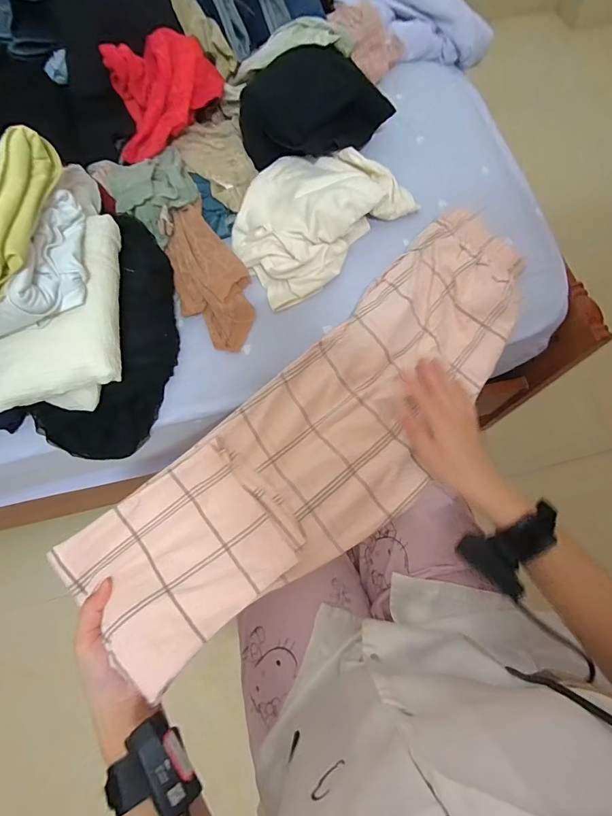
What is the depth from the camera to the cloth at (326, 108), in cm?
56.4
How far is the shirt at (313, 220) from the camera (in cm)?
57.2
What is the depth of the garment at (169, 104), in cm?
54.8
